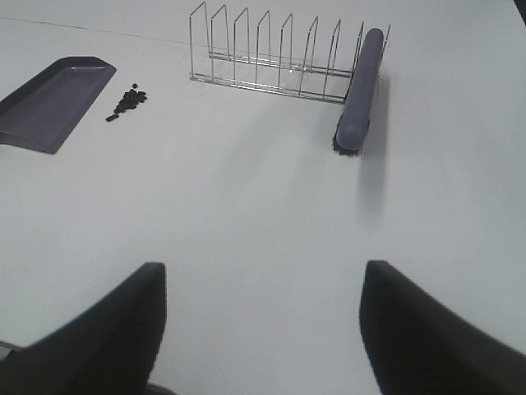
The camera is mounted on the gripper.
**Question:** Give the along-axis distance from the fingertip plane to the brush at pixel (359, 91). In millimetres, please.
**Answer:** 368 mm

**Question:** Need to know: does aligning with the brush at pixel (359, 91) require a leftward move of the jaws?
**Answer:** no

